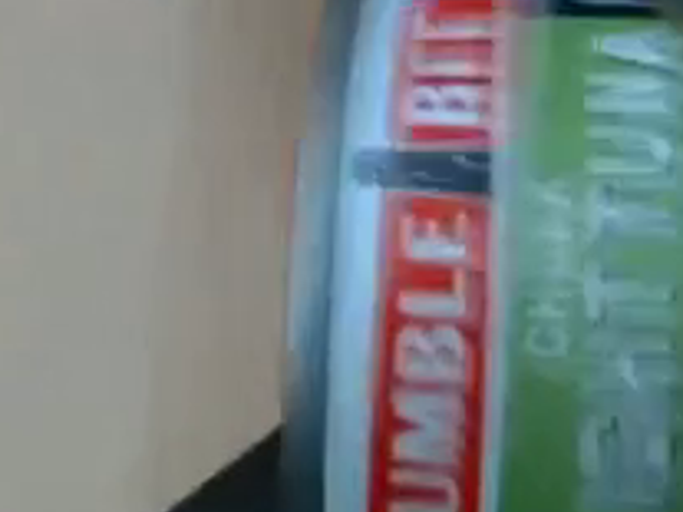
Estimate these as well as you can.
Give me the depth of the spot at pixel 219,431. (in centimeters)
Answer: about 15.3 cm
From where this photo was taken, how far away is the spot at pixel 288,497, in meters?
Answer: about 0.076 m
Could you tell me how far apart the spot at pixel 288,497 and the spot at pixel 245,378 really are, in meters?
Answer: about 0.080 m
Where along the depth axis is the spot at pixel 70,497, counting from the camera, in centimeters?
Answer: about 15.3 cm
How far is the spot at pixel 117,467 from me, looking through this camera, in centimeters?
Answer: about 15.3 cm
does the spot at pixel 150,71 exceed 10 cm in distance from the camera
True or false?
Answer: true
